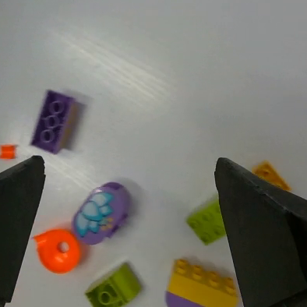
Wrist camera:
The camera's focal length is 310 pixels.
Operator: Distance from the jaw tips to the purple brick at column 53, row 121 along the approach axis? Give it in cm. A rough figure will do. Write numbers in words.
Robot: thirteen centimetres
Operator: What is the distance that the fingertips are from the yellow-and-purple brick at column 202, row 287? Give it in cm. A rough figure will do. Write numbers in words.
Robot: twenty centimetres
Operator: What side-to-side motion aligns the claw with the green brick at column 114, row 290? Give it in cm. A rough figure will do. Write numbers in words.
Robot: left: two centimetres
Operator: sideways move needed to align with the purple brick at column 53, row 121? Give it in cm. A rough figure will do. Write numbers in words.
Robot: left: nine centimetres
